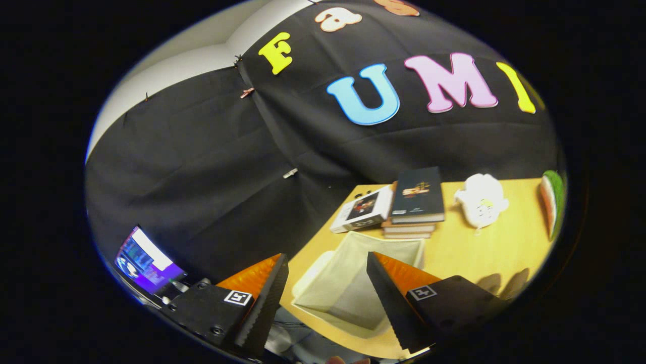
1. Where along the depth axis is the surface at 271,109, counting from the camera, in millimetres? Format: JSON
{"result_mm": 961}
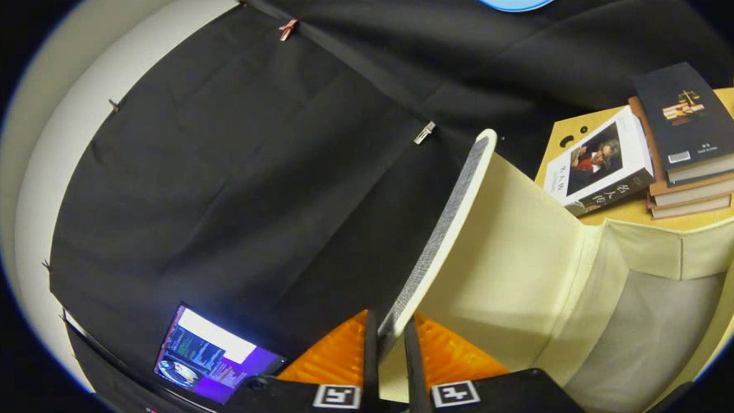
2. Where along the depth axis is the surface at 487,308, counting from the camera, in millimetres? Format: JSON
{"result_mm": 167}
